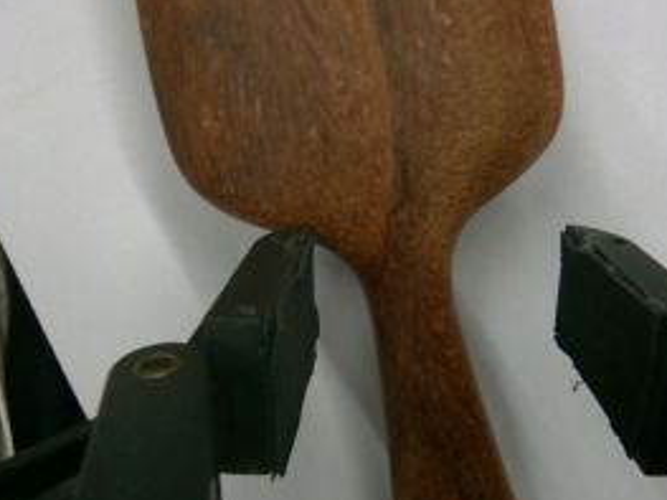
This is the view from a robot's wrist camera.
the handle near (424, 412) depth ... 8.6 cm
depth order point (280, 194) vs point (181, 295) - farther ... point (181, 295)
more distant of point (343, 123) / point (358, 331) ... point (358, 331)
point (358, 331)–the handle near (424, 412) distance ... 4.7 cm
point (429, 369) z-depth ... 8.6 cm
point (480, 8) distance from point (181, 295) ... 9.2 cm
